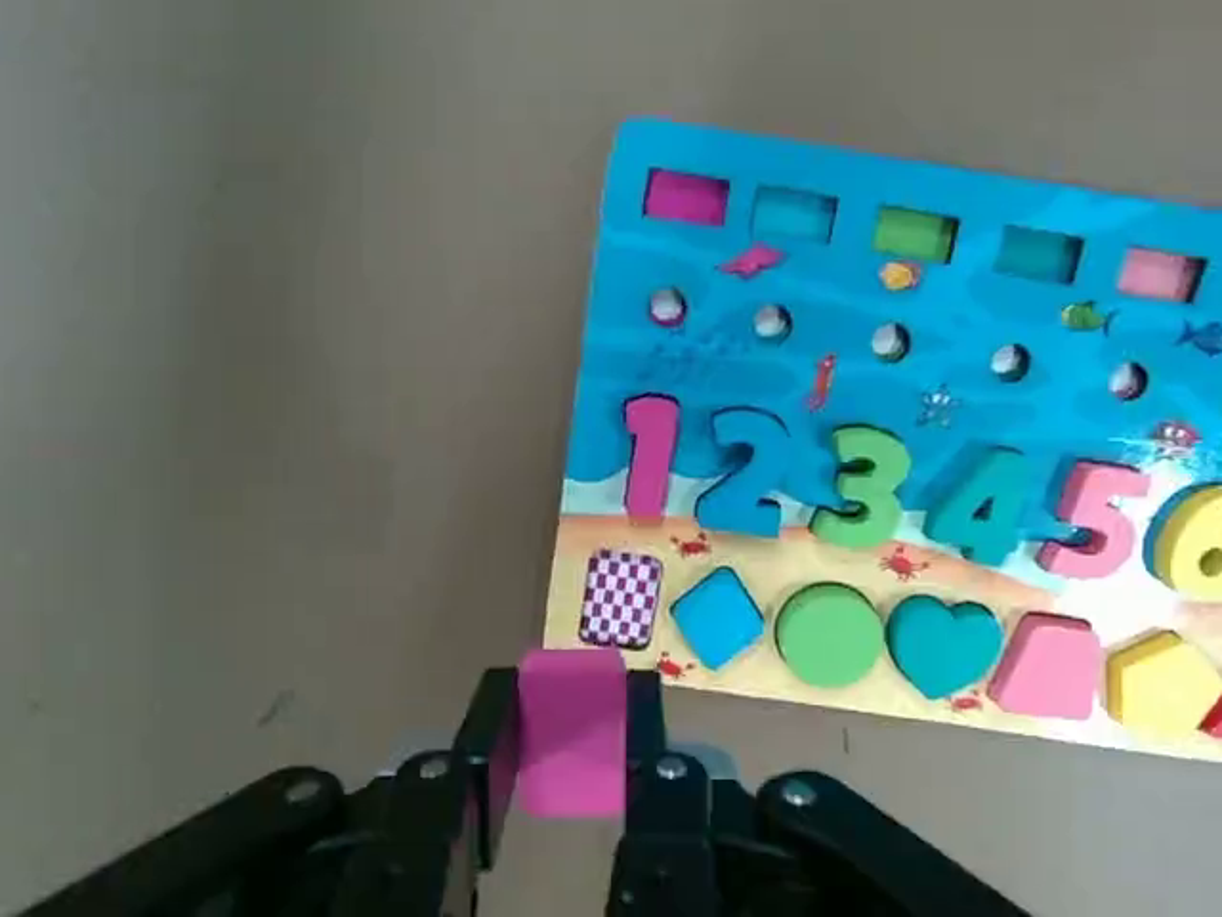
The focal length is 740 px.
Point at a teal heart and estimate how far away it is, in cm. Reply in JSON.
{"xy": [944, 644], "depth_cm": 23.9}
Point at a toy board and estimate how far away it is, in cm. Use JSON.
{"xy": [892, 467], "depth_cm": 22.7}
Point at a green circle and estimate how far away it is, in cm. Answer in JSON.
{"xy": [829, 629], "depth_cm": 23.9}
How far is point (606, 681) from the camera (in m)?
0.145
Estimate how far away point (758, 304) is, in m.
0.223
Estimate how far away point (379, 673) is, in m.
0.253
